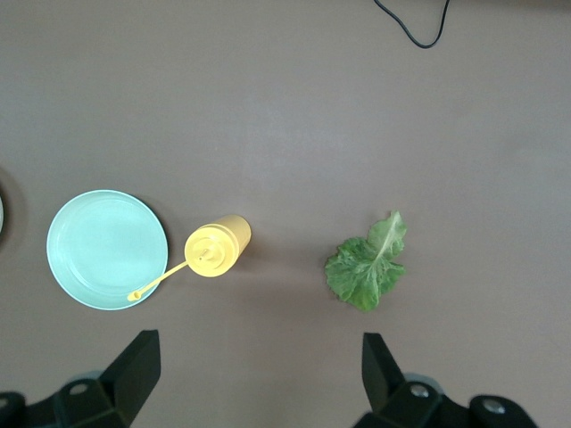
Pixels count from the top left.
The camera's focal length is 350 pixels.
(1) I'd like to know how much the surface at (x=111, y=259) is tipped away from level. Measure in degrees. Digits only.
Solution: 1
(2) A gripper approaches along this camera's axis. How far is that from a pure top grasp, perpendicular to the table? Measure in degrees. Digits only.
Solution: 5
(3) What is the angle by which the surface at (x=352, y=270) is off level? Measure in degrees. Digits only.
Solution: 9
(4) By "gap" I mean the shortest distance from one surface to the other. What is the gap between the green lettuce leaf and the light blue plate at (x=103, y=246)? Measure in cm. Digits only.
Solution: 26.2
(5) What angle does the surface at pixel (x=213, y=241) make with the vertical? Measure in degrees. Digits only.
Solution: 70
